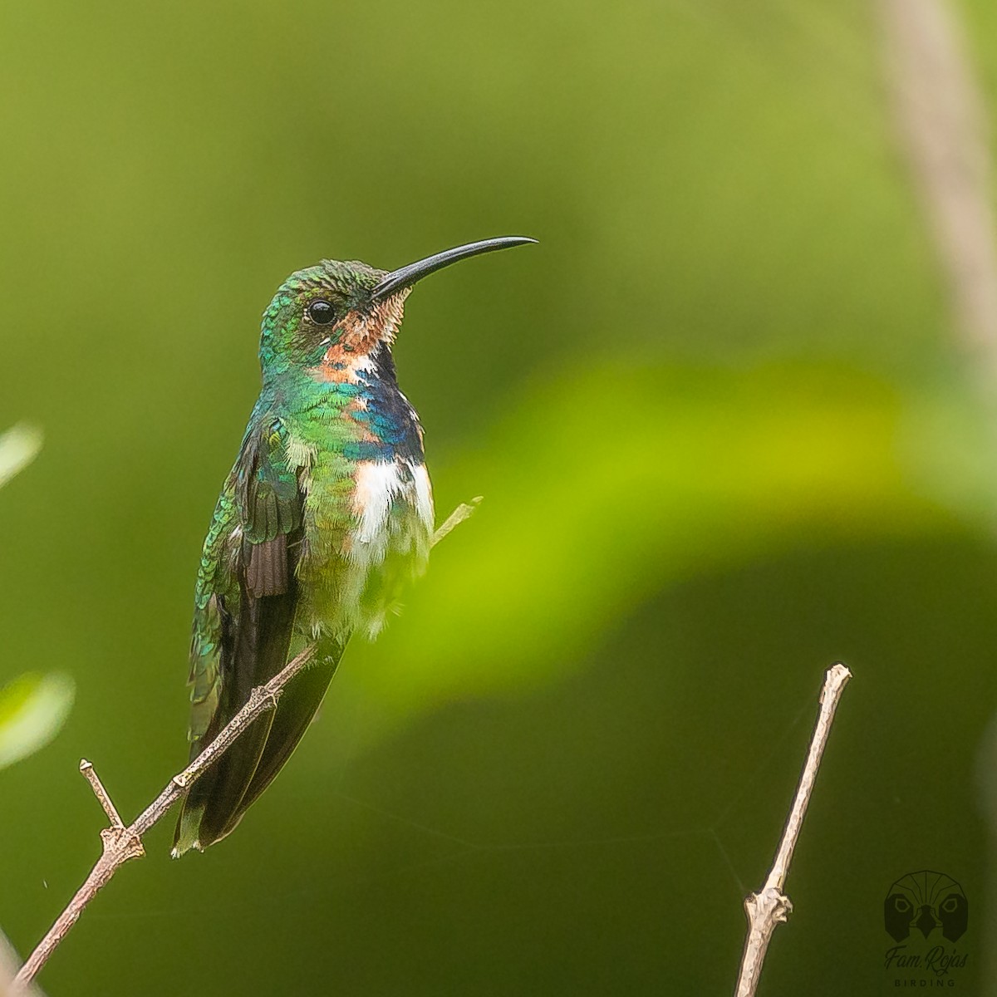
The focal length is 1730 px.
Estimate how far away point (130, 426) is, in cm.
35.7
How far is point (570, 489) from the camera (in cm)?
23.6
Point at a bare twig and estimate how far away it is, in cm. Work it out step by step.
Pixel: (159, 806)
Edges: (12, 989), (474, 498)
Apparent size = √((474 - 12)² + (989 - 498)²) = 674 px
True size ≈ 9.1 cm
Depth = focal length · true size / apparent size = 1730 · 9.1 / 674 = 23.4 cm
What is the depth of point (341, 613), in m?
0.275
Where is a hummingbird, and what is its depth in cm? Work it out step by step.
Pixel: (307, 520)
Edges: (203, 849), (382, 271)
Apparent size = √((382 - 203)² + (849 - 271)²) = 605 px
True size ≈ 9.6 cm
Depth = focal length · true size / apparent size = 1730 · 9.6 / 605 = 27.5 cm
